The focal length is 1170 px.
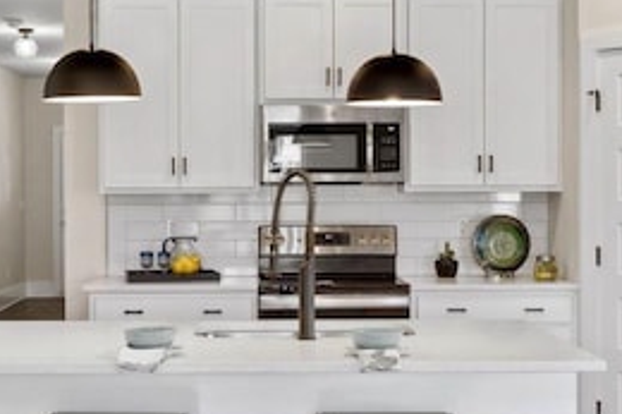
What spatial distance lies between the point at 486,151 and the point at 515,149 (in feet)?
0.47

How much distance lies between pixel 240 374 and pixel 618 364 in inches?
108

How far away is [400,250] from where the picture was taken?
6128mm

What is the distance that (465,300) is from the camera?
220 inches

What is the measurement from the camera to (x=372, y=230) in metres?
6.12

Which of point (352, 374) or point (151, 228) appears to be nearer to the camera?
point (352, 374)

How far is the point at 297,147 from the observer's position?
5836 millimetres

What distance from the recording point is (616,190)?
18.1 ft

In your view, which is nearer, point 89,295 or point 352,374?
point 352,374

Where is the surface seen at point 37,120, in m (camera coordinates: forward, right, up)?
(12.90, -3.03, 0.95)

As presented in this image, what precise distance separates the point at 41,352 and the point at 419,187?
114 inches

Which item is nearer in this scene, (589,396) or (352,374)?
(352,374)

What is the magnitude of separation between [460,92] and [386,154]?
18.8 inches

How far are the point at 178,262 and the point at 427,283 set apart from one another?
1246mm

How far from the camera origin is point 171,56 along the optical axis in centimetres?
576

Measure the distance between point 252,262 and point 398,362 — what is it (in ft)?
9.95

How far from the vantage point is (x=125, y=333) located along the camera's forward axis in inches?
144

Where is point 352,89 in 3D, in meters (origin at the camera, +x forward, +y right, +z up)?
(3.66, 0.13, 0.37)

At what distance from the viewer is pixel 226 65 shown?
5772mm

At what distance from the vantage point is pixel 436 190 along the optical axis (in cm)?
586

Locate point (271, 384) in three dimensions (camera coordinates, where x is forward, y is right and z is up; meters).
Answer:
(3.36, -0.11, -0.51)
